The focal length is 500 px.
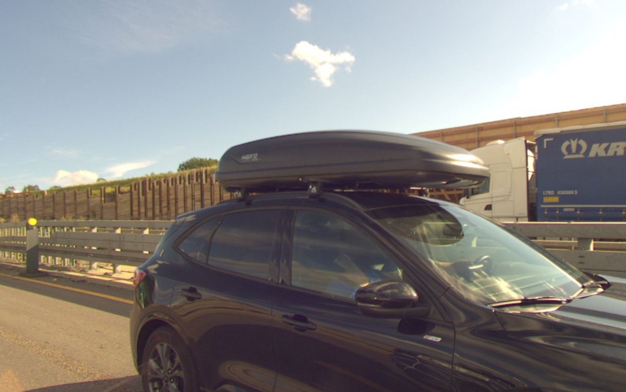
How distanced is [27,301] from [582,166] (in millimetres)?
14342

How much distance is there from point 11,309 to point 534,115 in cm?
1988

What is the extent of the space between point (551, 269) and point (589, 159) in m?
13.0

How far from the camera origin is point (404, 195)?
3.89 meters

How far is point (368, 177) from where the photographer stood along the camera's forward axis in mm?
2899

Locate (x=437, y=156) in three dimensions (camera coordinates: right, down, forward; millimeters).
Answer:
(6113, -1893, 24149)

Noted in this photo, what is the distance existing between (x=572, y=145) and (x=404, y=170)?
53.7 feet

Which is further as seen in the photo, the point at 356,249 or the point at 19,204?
the point at 19,204

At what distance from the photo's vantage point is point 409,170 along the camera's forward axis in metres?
2.90

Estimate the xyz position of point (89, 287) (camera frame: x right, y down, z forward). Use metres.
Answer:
(-4.75, 1.90, 10.88)

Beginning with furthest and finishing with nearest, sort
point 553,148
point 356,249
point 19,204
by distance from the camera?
point 19,204
point 553,148
point 356,249

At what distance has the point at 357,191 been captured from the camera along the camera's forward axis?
3386 millimetres

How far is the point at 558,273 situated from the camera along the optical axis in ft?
10.3

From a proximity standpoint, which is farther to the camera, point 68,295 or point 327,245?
point 68,295

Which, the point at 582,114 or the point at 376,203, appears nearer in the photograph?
the point at 376,203

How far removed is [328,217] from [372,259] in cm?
117

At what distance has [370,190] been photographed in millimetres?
3633

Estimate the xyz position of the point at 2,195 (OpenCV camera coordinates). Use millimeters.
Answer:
(-42311, -73, 70528)

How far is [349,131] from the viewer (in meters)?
3.23

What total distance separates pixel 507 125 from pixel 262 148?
2059 centimetres

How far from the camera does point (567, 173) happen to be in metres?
14.7

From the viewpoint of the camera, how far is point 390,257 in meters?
3.79

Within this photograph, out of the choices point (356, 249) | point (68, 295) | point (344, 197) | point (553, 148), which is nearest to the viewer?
point (344, 197)
